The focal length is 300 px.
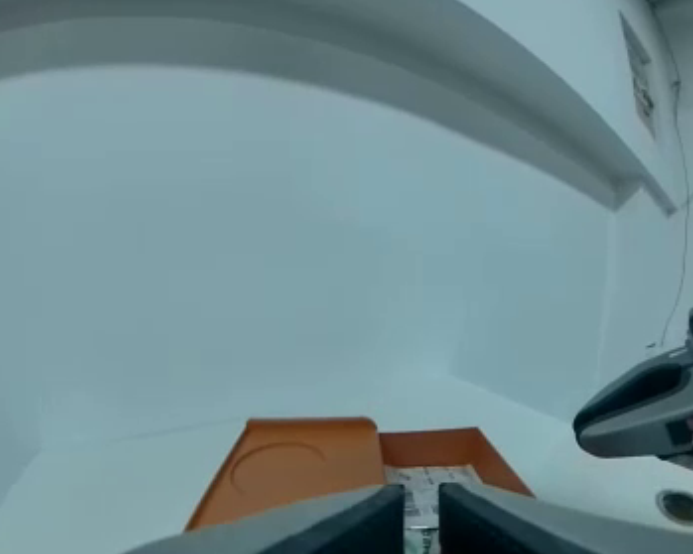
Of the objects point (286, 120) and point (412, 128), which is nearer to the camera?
point (286, 120)

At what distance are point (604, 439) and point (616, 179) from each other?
135.0 cm

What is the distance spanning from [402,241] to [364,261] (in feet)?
0.293

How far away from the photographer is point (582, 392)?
90.4 centimetres

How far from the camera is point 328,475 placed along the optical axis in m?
0.229

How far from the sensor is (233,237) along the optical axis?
47.6 centimetres

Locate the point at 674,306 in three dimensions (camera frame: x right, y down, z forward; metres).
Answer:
(1.690, 0.052, 0.996)

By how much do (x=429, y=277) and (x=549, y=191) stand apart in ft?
1.684

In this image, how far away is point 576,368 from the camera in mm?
866

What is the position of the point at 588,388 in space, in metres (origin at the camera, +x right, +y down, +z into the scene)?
(1.000, 0.431, 0.921)

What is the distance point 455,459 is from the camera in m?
0.317

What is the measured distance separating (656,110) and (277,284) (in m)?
1.779

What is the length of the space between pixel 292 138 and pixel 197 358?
0.379 metres

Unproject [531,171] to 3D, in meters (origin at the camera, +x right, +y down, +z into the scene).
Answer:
(0.487, -0.316, 0.731)

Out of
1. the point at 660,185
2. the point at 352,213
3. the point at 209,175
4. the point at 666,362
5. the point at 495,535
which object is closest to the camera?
the point at 495,535

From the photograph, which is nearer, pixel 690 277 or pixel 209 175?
pixel 209 175

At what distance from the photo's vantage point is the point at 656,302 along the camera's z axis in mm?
984

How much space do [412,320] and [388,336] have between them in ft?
0.205

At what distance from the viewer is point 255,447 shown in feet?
0.874

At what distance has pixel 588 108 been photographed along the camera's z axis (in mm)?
606

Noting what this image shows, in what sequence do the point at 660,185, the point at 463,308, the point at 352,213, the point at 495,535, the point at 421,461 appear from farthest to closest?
1. the point at 660,185
2. the point at 463,308
3. the point at 352,213
4. the point at 421,461
5. the point at 495,535

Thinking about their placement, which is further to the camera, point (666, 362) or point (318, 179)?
point (318, 179)

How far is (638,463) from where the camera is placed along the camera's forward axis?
0.227 metres
